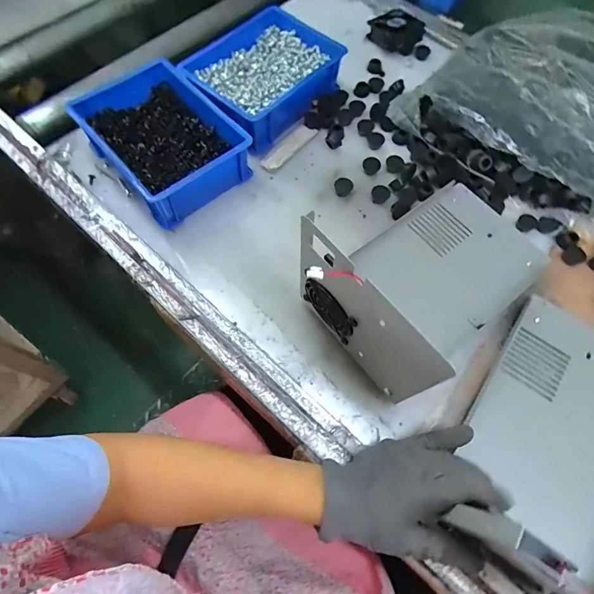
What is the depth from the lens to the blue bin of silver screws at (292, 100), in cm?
54.3
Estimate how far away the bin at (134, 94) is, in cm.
49.1
